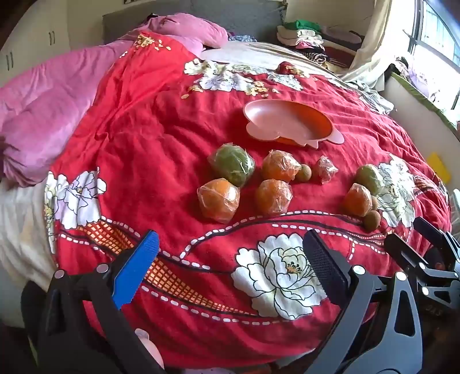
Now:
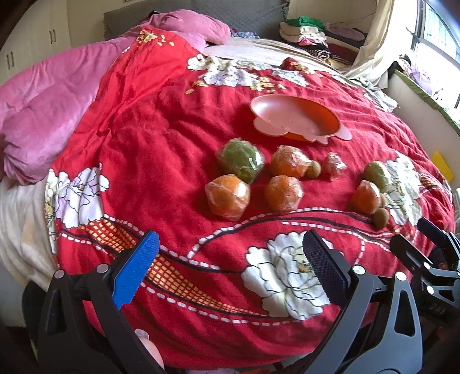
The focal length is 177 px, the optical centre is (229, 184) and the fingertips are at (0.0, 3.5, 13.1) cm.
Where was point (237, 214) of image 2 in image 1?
[227, 216]
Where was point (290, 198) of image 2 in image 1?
[279, 201]
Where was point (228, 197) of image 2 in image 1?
[218, 200]
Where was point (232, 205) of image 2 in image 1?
[223, 208]
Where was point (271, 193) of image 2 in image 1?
[261, 196]
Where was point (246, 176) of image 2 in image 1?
[237, 180]
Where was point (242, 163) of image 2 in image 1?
[233, 168]
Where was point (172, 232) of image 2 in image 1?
[165, 233]
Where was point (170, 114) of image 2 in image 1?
[165, 119]
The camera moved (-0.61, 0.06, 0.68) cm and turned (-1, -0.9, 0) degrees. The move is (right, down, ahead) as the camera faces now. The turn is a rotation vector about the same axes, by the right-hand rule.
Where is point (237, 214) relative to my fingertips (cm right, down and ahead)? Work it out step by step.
In image 1: (227, 216)
Lens distortion: small
Without the rotation = (227, 216) rotated by (1, 0.9, 0) degrees = (230, 213)
Shift in x = 230 - 237 = -7 px, too small to triangulate
Depth ≈ 15.8 cm
Right of the camera = (x - centre x) × depth / focal length = (237 - 229) × 15.8 / 177 = 0.7 cm
Down from the camera = (y - centre y) × depth / focal length = (214 - 184) × 15.8 / 177 = 2.7 cm
Offset = (right, down, depth) - fingertips = (0.7, 2.7, 15.8) - (0.0, 3.5, 13.1) = (0.7, -0.8, 2.7) cm
Between the fingers? no
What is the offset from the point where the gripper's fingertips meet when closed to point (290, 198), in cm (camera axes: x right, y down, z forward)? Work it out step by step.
In image 1: (279, 201)
Lens distortion: small
Without the rotation = (279, 201) rotated by (1, 0.9, 0) degrees = (282, 198)
Shift in x = 282 - 290 = -8 px, too small to triangulate
Depth ≈ 15.5 cm
Right of the camera ≈ 5.5 cm
Down from the camera ≈ 1.3 cm
Offset = (right, down, depth) - fingertips = (5.5, 1.3, 15.5) - (0.0, 3.5, 13.1) = (5.5, -2.2, 2.4) cm
Between the fingers? no
